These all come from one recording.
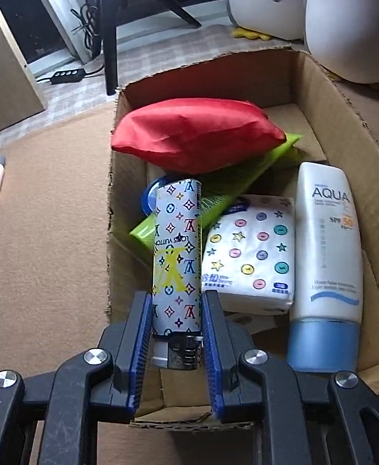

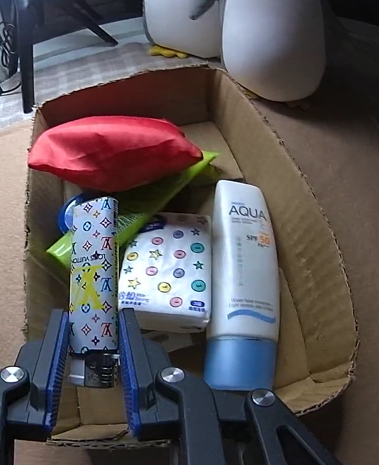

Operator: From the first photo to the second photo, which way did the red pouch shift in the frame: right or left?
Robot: Left
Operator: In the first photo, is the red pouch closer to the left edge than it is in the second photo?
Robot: No
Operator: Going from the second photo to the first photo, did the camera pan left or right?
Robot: Left
